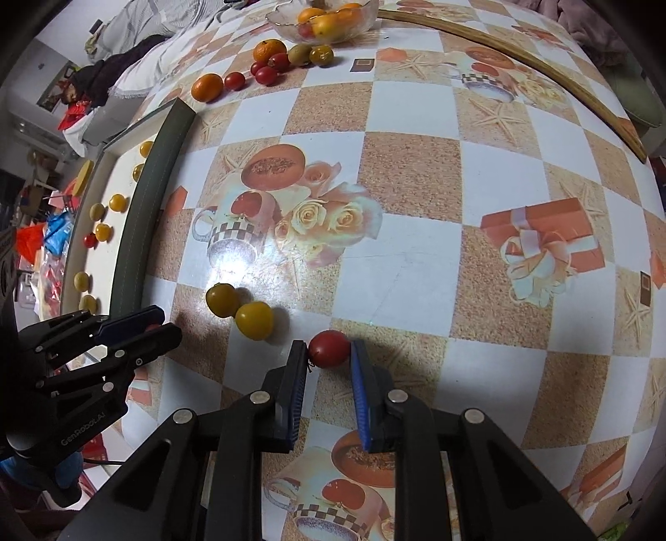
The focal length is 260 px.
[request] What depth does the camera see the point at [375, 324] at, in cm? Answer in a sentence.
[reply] The distance from the camera to the point at [375, 324] is 13.5 cm.
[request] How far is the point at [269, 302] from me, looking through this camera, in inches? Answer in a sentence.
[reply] The estimated depth of the point at [269, 302] from the camera is 6.1 in.
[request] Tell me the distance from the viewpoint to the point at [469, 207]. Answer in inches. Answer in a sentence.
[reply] From the lens, the point at [469, 207] is about 5.1 in away.
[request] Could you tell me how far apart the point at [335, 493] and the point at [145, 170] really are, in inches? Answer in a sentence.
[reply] The vector from the point at [335, 493] to the point at [145, 170] has a length of 11.9 in.
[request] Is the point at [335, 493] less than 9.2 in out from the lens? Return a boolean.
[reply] true
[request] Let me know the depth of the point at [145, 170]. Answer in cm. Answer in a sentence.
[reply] Relative to the camera, the point at [145, 170] sits at a depth of 17.9 cm.
